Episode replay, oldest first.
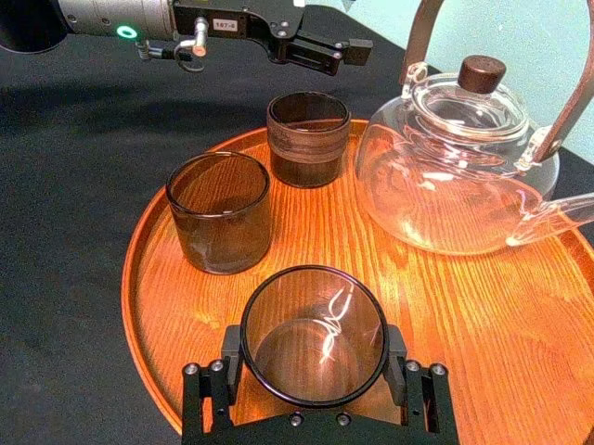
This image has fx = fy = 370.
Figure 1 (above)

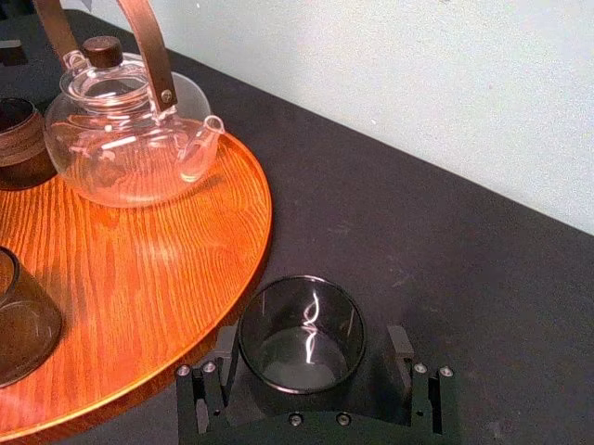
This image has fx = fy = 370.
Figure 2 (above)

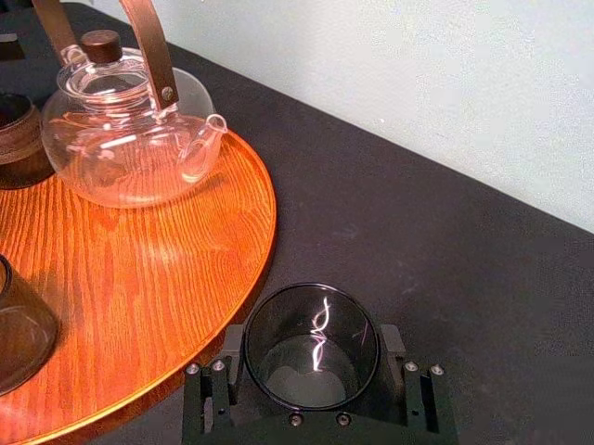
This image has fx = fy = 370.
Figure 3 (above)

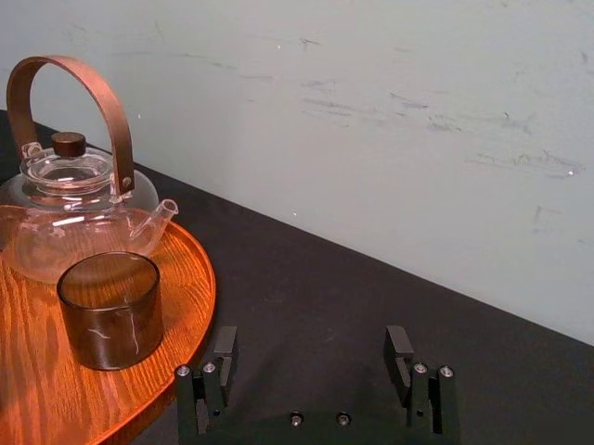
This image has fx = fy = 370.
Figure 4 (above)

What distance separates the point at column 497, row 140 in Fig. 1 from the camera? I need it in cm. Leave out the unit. 22.7
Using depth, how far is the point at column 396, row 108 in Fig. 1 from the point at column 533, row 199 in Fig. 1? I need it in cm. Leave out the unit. 11.3
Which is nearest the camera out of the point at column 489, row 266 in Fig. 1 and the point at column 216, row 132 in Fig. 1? point at column 489, row 266 in Fig. 1
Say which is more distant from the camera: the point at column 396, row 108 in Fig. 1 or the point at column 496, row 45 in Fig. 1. point at column 496, row 45 in Fig. 1
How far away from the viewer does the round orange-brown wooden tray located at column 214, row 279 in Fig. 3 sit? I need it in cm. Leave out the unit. 26.5
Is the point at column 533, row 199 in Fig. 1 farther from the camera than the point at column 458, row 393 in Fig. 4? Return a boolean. false
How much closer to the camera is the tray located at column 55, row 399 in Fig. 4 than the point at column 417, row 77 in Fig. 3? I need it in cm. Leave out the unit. 9.9
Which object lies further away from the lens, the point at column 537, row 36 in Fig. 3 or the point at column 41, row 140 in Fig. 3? point at column 41, row 140 in Fig. 3
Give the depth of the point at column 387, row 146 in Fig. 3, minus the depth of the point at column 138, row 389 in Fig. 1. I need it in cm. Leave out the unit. 18.1
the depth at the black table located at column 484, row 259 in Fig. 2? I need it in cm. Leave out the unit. 29.1
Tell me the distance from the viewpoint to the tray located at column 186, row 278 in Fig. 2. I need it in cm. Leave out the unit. 27.2
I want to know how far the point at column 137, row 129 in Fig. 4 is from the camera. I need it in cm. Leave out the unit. 57.3
